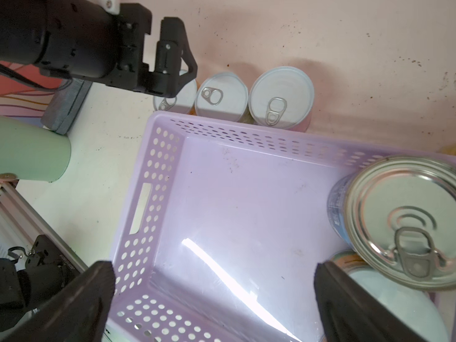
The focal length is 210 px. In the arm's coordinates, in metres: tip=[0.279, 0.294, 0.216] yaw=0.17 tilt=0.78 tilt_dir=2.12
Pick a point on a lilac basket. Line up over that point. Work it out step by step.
Lilac basket: at (226, 236)
Going straight down, the gripper lands at: (271, 233)
Offset right in the image ≈ -0.064 m
Offset up in the image ≈ -0.006 m
Image right, in the arm's axes = (cos(yaw), sin(yaw)) = (cos(0.17), sin(0.17)) = (0.986, 0.169)
Image up, in the arm's axes = (-sin(yaw), cos(yaw)) = (-0.169, 0.986)
Move = offset right × image right + offset up × image up = -0.064 × (0.986, 0.169) + (-0.006) × (-0.169, 0.986) = (-0.062, -0.017) m
Goal = tip + move = (0.279, 0.294) + (-0.062, -0.017) = (0.217, 0.277) m
Length of the move = √((-0.062)² + (-0.017)²) = 0.064 m
Lined up already (within 0.02 m)? 0.064 ≥ 0.02, so no
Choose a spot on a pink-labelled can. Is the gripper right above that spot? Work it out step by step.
Pink-labelled can: at (282, 91)
Going straight down, the gripper lands at: (271, 233)
Offset right in the image ≈ 0.028 m
Offset up in the image ≈ 0.159 m
Image right, in the arm's axes = (cos(yaw), sin(yaw)) = (cos(0.17), sin(0.17)) = (0.986, 0.169)
Image up, in the arm's axes = (-sin(yaw), cos(yaw)) = (-0.169, 0.986)
Move = offset right × image right + offset up × image up = 0.028 × (0.986, 0.169) + 0.159 × (-0.169, 0.986) = (0.001, 0.162) m
Goal = tip + move = (0.279, 0.294) + (0.001, 0.162) = (0.280, 0.456) m
Length of the move = √(0.001² + 0.162²) = 0.162 m
Lined up (within 0.02 m)? 0.162 ≥ 0.02, so no
